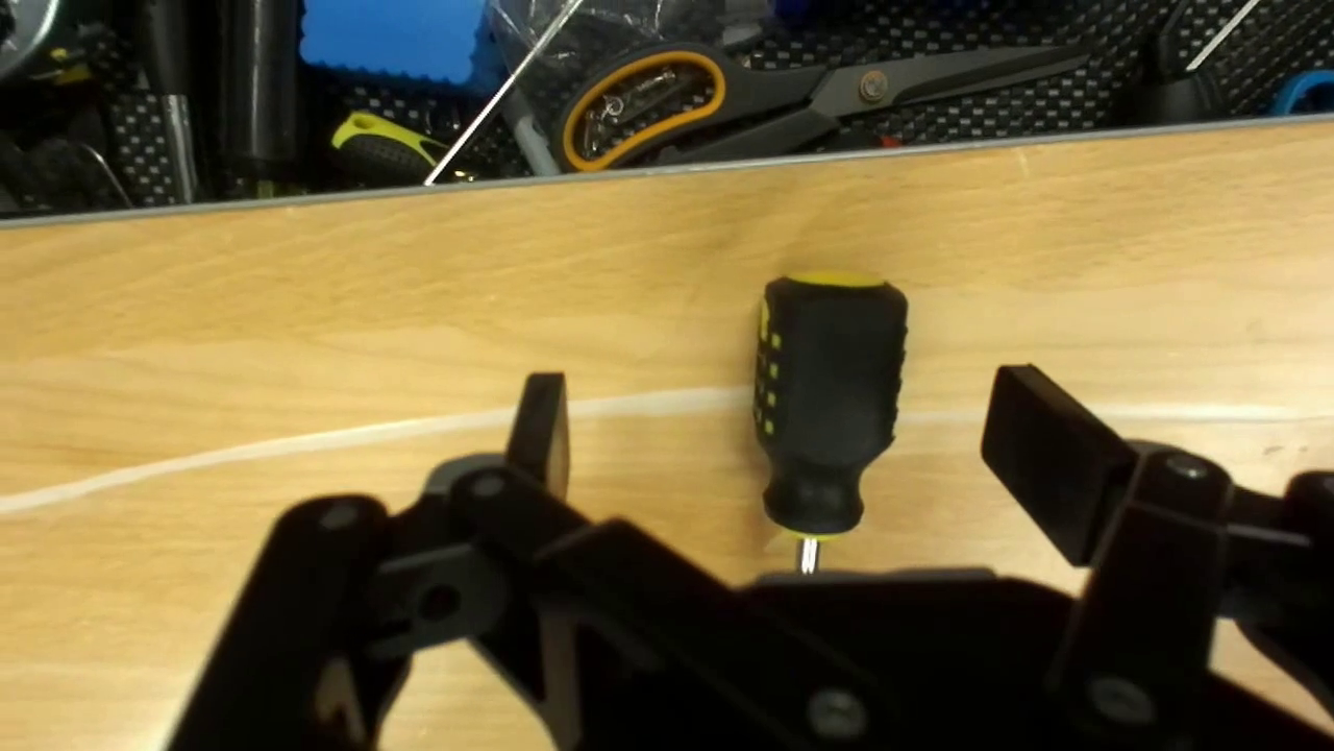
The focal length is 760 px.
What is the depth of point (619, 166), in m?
0.29
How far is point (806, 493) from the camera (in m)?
0.18
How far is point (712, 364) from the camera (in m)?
0.20
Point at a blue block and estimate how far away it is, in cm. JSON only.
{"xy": [419, 40], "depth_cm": 26.1}
